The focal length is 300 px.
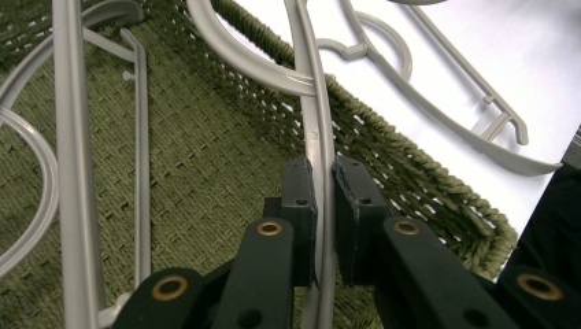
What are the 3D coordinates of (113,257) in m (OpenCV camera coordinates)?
(-0.129, 0.067, 0.214)

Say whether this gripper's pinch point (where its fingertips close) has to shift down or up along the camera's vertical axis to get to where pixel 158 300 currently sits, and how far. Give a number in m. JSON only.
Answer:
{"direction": "down", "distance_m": 0.018}

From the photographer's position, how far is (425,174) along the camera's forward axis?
151 millimetres

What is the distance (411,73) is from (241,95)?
20.7 centimetres

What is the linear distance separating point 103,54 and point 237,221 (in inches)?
8.55

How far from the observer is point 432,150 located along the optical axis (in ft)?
0.975

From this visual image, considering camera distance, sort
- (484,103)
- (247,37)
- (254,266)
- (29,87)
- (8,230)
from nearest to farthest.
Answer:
(254,266) < (247,37) < (8,230) < (29,87) < (484,103)

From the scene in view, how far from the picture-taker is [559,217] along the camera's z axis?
0.361 m

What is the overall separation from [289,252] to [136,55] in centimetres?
29.5

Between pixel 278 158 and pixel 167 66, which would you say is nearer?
pixel 278 158

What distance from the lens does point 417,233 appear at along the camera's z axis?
0.070 m

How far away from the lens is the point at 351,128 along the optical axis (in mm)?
170

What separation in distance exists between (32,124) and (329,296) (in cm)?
29.0

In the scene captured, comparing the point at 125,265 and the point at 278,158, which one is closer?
the point at 125,265

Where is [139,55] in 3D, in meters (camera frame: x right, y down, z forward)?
(-0.149, -0.107, 0.290)

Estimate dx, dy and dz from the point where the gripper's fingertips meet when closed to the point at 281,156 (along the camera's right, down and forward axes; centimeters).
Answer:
(-1.8, -1.4, 15.3)

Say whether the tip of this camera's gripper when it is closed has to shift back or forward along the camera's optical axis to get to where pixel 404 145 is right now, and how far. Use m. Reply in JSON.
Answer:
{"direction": "forward", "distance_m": 0.036}

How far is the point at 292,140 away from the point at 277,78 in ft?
0.409

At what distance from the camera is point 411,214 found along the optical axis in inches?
7.17

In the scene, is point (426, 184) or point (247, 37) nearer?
point (426, 184)

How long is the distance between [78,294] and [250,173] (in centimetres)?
17.8

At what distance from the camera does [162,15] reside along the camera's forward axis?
10.87 inches

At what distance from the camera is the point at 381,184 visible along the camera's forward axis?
0.608 feet

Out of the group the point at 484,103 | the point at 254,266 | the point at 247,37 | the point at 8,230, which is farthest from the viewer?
the point at 484,103

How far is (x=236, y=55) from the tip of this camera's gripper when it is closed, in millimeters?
58

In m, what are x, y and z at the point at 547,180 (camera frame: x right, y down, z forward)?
(0.259, 0.016, 0.298)

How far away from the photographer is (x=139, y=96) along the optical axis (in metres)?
0.269
